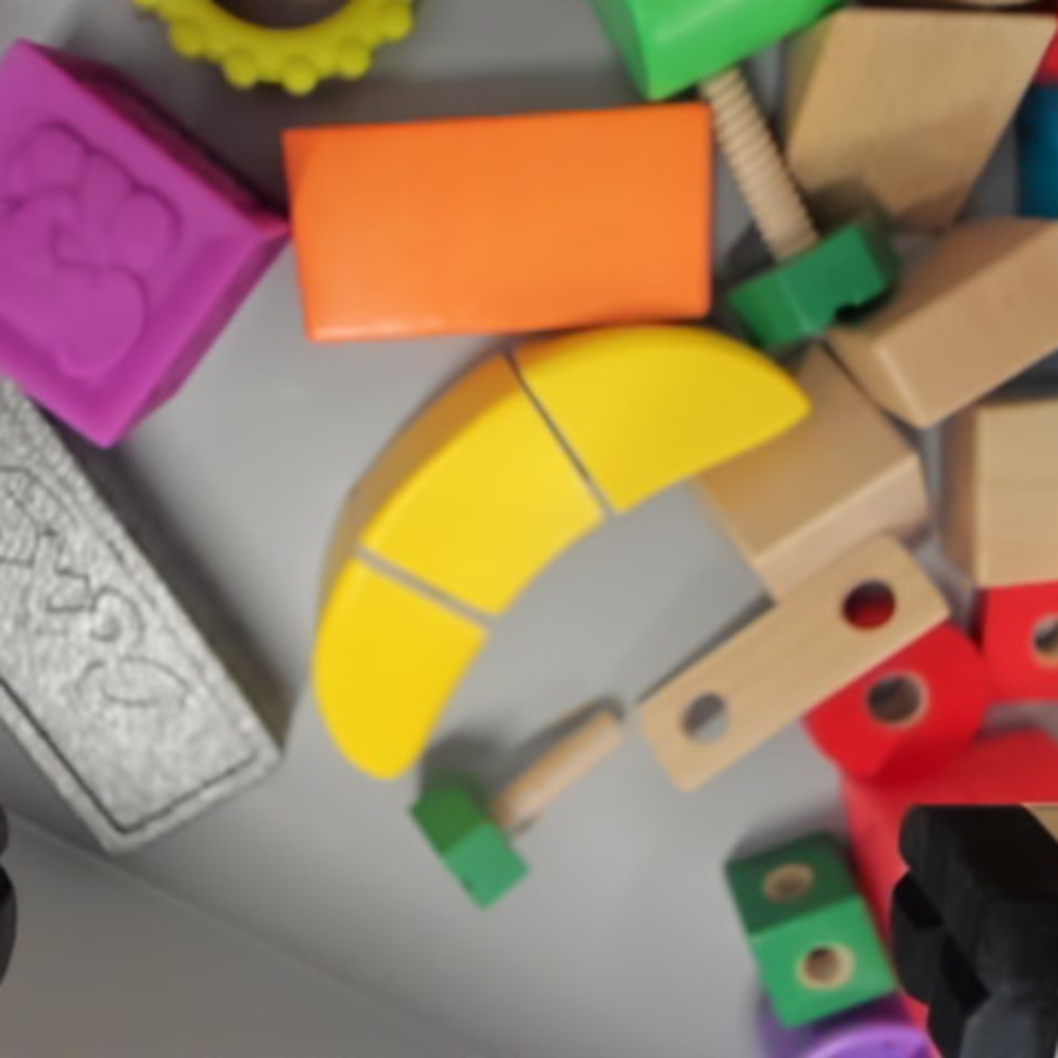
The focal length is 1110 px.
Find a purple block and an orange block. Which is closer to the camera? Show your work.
Purple block: at (73, 241), depth ≈ 21.4 cm
Orange block: at (527, 221), depth ≈ 24.4 cm
Compare the depths: 21.4 < 24.4
Answer: purple block
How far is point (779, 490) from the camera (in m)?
0.266
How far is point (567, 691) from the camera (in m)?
0.299
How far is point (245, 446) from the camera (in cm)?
27.8
